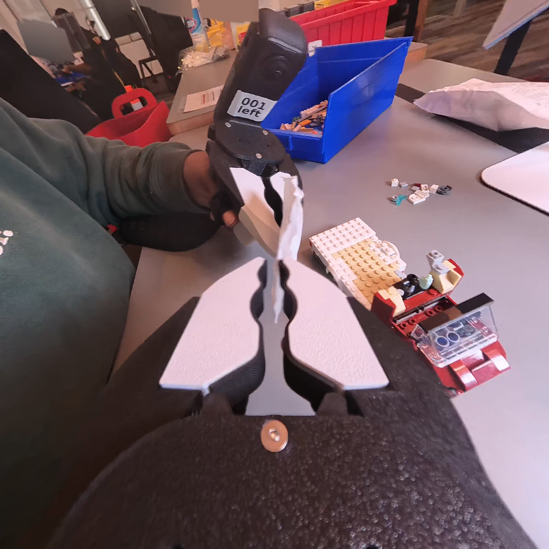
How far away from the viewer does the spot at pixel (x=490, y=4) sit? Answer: about 3858 mm
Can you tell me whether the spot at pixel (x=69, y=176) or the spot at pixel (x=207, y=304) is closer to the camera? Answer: the spot at pixel (x=207, y=304)
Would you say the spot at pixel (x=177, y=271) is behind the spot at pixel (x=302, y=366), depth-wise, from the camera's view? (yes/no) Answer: yes
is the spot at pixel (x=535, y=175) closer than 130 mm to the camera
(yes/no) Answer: no
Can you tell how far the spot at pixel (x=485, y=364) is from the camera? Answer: about 144 mm
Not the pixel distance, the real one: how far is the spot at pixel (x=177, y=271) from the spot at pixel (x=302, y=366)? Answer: about 277 mm
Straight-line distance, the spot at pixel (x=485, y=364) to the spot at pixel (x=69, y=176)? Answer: about 455 mm
